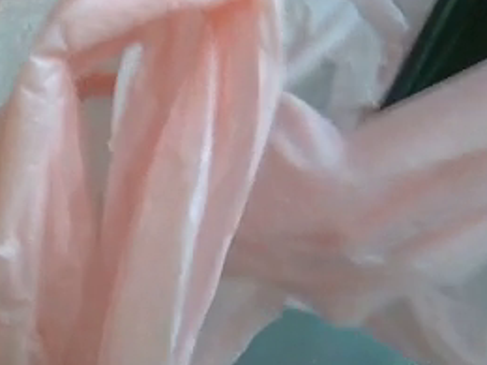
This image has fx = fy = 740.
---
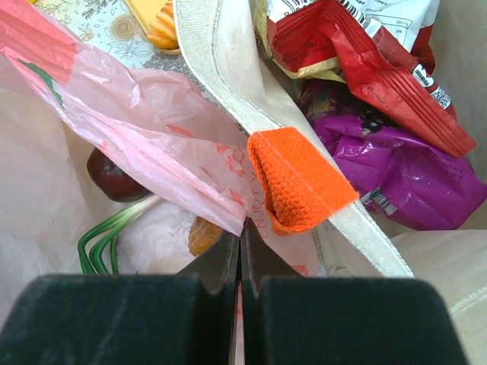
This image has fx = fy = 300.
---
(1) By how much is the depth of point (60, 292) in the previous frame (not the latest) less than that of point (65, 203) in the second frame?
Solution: 28.1 cm.
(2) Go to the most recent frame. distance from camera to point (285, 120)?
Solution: 16.6 cm.
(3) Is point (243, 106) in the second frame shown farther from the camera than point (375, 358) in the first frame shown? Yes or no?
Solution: No.
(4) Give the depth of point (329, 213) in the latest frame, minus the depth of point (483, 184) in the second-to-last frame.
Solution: -3.9 cm.
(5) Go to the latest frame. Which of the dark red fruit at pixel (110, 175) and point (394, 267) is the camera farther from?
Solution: The dark red fruit at pixel (110, 175).
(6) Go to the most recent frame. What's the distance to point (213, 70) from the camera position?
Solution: 13.7 cm.
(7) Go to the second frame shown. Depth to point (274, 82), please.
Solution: 22.0 cm.
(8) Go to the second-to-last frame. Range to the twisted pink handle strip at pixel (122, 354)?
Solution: 8.2 cm.
